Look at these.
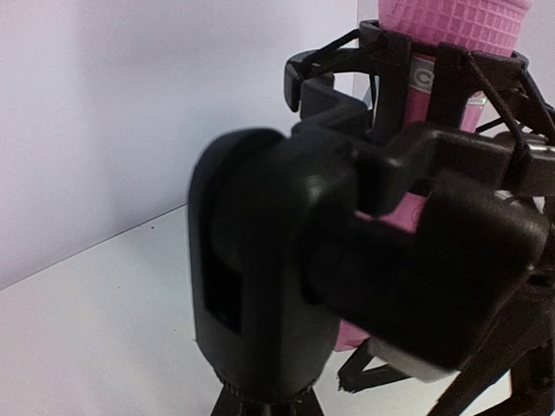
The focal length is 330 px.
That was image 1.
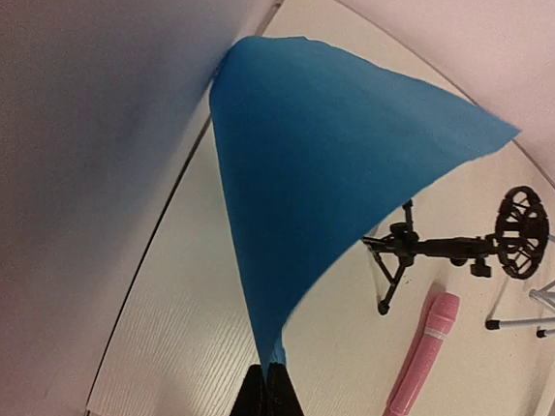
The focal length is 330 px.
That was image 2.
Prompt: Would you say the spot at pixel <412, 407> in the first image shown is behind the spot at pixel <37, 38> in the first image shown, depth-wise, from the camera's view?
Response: No.

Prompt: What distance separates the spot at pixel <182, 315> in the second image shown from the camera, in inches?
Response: About 14.3 inches.

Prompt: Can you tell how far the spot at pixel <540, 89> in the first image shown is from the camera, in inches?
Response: About 20.8 inches.

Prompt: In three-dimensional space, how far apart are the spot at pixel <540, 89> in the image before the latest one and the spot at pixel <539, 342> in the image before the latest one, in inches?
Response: About 28.0 inches.

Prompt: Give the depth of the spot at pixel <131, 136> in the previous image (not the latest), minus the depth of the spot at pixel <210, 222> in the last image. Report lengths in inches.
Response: 4.5 inches.

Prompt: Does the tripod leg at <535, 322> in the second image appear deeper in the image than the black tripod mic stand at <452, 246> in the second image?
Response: Yes.

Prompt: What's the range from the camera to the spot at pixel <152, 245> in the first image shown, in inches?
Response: About 19.8 inches.

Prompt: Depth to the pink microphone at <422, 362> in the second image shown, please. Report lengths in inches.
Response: About 16.7 inches.

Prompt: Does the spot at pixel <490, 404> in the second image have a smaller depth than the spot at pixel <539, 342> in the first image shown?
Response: No.

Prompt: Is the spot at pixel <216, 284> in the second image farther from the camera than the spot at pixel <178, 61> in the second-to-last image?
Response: No.

